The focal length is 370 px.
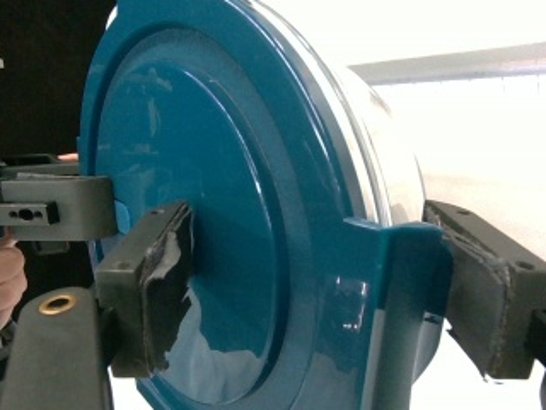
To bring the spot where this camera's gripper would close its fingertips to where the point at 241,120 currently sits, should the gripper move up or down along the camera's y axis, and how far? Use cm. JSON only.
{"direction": "up", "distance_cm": 2.4}

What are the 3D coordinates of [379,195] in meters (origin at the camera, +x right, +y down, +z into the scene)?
(0.020, -0.002, 0.069)

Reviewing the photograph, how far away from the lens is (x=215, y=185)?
0.087 meters

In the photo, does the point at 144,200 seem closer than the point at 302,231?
No

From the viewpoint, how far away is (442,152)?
33.2cm

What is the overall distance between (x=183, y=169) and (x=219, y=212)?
0.063 ft

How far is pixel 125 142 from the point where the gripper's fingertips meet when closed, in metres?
0.070

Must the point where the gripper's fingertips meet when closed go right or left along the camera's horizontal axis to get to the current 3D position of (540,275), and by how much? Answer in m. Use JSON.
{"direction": "right", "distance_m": 0.036}

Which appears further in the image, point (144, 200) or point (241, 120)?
point (144, 200)

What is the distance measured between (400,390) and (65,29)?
1216 mm

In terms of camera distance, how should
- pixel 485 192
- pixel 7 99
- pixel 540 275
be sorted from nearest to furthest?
1. pixel 540 275
2. pixel 485 192
3. pixel 7 99

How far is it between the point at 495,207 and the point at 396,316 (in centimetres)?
26.8

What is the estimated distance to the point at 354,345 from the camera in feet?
0.207

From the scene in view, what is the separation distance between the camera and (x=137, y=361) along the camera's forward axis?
0.063 metres

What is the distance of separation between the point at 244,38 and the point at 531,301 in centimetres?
7.2

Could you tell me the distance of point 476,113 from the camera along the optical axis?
333 mm

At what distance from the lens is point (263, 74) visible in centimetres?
7.2

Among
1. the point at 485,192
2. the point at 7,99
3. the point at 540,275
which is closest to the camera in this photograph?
the point at 540,275

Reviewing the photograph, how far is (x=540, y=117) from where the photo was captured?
0.977 feet

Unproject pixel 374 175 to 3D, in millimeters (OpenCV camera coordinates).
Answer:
(19, -6, 69)

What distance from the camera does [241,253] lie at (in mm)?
82

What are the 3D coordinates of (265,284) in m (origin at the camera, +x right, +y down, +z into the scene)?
(-0.002, 0.017, 0.078)

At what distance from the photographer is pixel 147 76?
10.6 cm

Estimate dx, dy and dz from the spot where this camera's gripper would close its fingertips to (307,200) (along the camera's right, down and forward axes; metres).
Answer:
(-0.003, -0.007, -0.046)

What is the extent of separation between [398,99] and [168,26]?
348mm

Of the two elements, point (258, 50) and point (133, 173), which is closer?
point (258, 50)

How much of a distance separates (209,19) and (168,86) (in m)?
0.022
